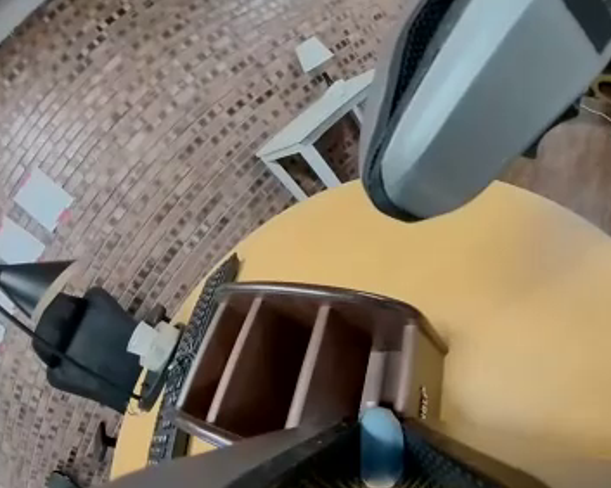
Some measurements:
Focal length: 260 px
Prompt: Measure how much further back point (222, 253) is relative to point (508, 393). [centimeters] Number only.
Response: 156.2

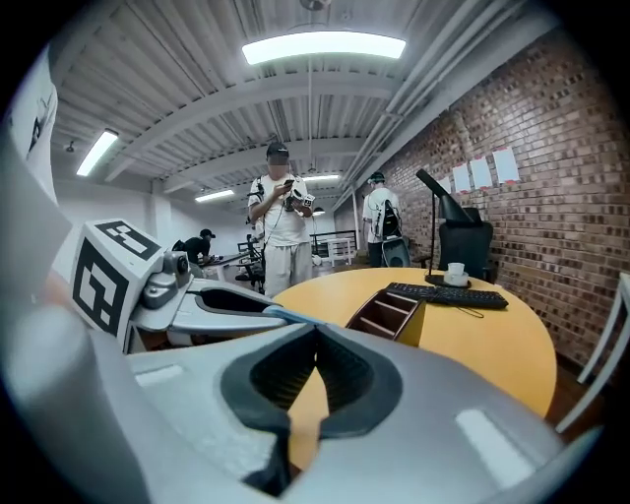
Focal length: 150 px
Prompt: Measure how much further back the box at (392, 313) is relative to point (185, 299). [centimeters] Number only.
Response: 16.1

